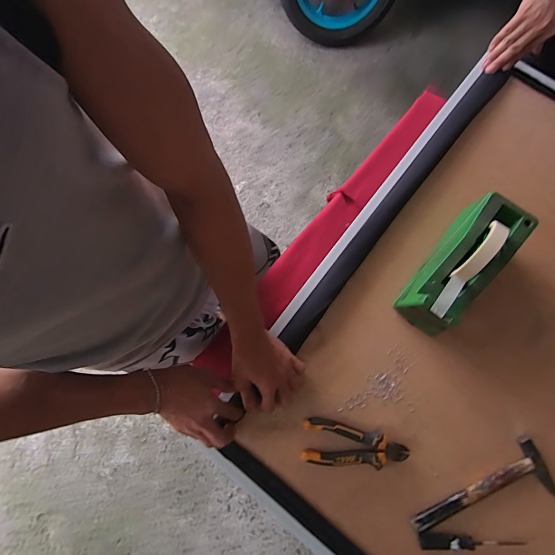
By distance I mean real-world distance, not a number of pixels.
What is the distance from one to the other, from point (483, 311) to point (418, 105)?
402 mm

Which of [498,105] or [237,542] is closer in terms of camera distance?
[498,105]

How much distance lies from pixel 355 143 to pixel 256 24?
0.814m

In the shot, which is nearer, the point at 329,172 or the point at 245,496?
the point at 245,496

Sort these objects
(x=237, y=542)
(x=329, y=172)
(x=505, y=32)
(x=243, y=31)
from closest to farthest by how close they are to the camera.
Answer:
(x=505, y=32) → (x=237, y=542) → (x=329, y=172) → (x=243, y=31)

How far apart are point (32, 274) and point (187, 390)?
0.269 metres

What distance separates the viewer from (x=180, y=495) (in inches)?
48.00

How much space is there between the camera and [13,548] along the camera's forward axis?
1.215m

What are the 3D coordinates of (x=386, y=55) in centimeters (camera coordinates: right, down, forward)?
(51.3, -104.3, 153.3)

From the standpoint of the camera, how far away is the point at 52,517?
1229 millimetres

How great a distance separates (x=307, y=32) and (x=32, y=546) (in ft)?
7.909

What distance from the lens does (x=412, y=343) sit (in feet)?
1.697

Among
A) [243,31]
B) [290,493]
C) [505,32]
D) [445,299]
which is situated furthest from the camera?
[243,31]

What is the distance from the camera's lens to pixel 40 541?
121.8cm

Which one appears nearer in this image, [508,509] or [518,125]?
[508,509]

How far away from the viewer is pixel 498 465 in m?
0.480

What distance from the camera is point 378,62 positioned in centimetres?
152.9

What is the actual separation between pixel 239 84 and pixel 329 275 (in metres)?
1.430

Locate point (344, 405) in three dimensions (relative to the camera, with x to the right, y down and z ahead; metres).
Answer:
(0.103, 0.196, 0.505)

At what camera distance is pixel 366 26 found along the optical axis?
146.7cm

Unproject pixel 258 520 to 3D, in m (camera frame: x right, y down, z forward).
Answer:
(-0.067, 0.877, 1.196)

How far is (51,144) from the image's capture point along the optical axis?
6.82 inches

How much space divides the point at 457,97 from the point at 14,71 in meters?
0.691
